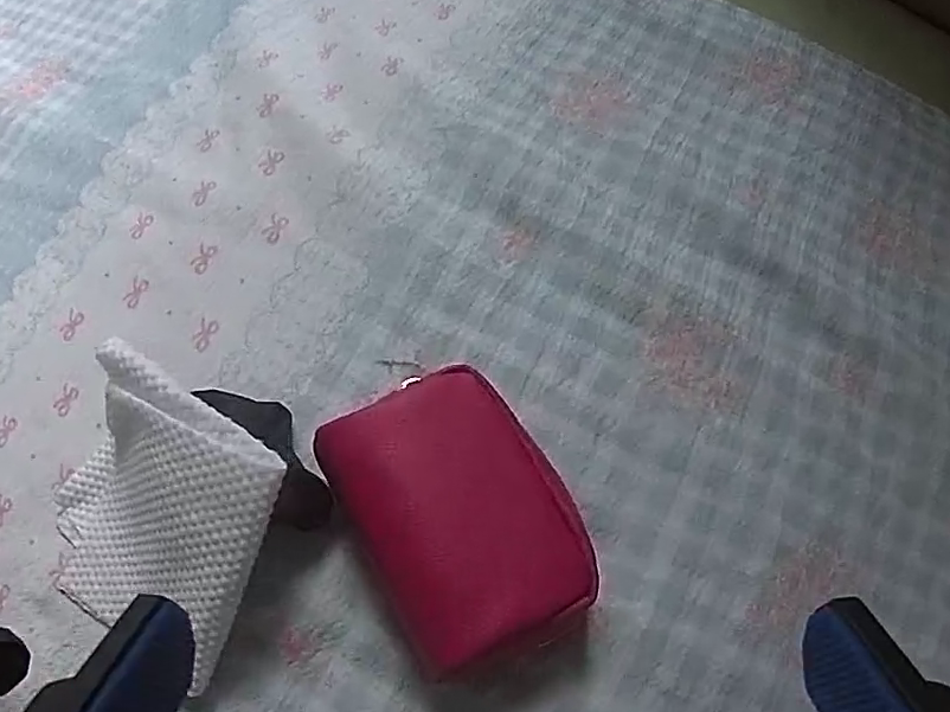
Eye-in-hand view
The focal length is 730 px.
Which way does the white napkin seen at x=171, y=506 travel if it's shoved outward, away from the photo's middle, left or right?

left

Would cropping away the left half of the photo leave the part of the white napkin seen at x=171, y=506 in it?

no

